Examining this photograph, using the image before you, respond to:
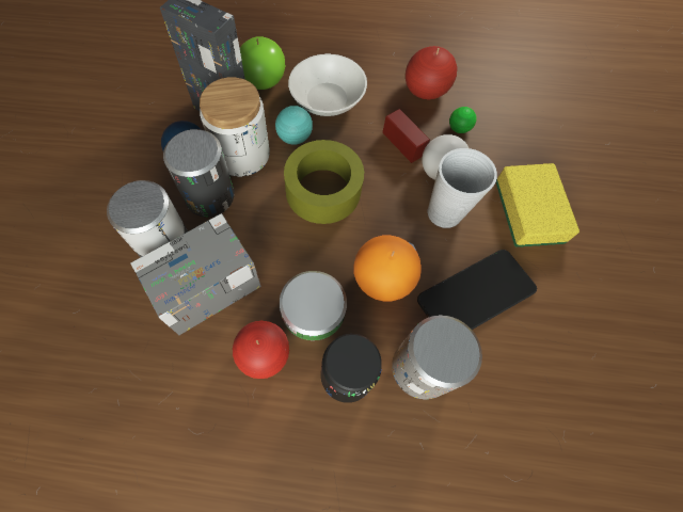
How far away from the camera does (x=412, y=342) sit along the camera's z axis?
45.1 centimetres

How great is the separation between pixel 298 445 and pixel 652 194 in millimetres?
617

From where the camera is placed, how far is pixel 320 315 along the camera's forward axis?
20.96 inches

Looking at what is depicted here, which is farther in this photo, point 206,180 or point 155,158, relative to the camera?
point 155,158

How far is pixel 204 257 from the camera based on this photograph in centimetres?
50.2

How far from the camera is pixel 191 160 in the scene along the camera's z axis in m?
0.526

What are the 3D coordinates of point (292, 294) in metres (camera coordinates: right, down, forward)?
(-0.062, 0.049, 0.541)

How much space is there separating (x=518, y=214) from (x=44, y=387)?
65.3 centimetres

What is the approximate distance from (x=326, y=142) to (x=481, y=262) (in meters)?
0.274

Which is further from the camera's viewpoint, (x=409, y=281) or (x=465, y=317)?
(x=465, y=317)

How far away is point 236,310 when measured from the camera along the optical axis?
56.3 centimetres

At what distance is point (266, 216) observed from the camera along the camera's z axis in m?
0.625

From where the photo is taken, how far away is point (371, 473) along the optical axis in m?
0.497

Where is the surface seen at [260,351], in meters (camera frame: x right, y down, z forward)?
(-0.092, 0.108, 0.483)

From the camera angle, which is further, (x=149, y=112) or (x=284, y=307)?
(x=149, y=112)

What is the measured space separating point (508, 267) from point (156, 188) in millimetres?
468

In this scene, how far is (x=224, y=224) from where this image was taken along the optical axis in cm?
52.2

